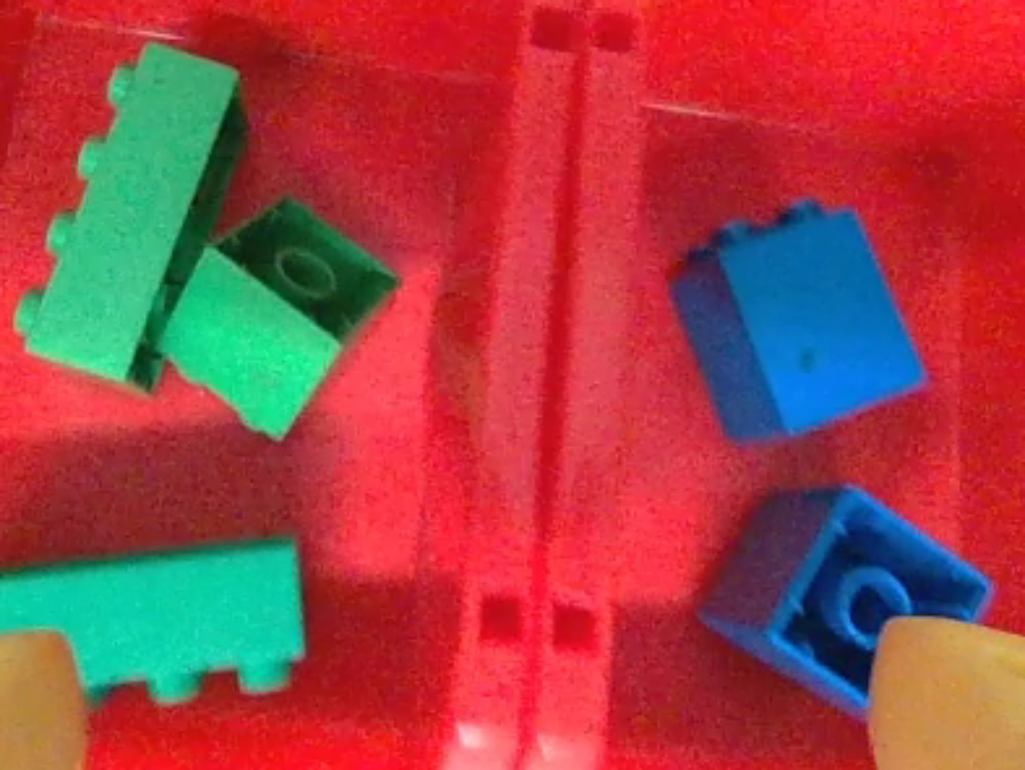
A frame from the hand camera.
### Which direction, right or left, gets the blue block located at (791, 322) over to the green block located at (173, 617)?
Options: right | left
left

### Robot gripper fingers open to 0.02 metres: is the blue block located at (791, 322) too wide to fit between them?
Options: Yes | No
Yes

### Say whether the green block located at (173, 617) appears up or down from the blue block located at (791, 322) in the image.
Options: up | down
down

